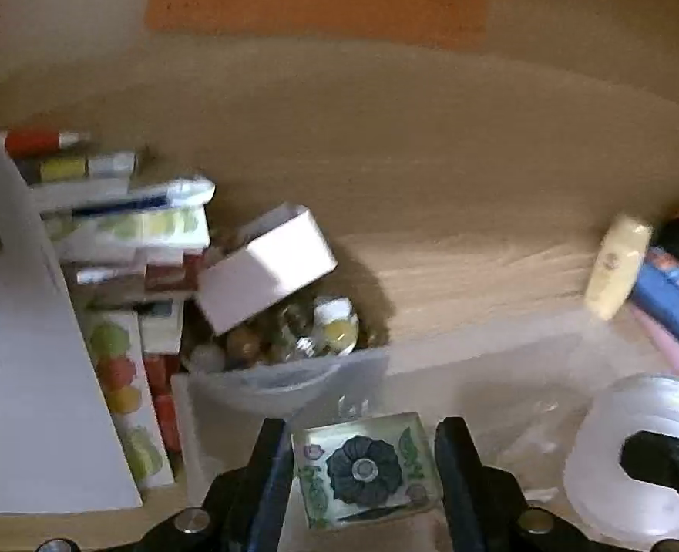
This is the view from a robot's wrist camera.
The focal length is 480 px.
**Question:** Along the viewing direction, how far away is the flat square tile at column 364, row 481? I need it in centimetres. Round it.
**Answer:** About 11 centimetres.

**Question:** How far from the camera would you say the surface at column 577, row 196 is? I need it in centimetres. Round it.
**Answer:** Around 37 centimetres.

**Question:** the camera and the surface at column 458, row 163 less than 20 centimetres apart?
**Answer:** No.

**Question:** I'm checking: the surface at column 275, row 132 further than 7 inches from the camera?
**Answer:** Yes.

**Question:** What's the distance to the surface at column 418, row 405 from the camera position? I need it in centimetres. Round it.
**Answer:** It's 28 centimetres away.

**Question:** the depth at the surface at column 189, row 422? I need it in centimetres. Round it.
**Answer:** The camera is 18 centimetres from the surface at column 189, row 422.

